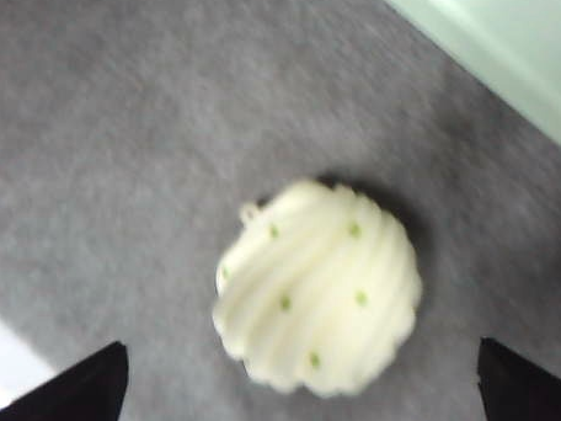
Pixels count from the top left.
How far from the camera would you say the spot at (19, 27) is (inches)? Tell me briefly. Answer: Close to 7.0 inches.
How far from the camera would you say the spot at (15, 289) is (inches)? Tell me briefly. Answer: Close to 7.2 inches.
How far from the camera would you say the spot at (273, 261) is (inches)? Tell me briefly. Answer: Close to 5.7 inches.
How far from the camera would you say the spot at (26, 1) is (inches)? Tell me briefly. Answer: Close to 7.0 inches.
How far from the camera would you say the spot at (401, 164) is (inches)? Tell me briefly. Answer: Close to 6.3 inches.
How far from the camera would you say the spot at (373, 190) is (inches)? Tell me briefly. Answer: Close to 6.4 inches.
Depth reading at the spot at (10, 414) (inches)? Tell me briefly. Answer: It's 3.6 inches away.
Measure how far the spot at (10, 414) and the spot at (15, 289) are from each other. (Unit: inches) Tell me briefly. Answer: That's roughly 4.0 inches.
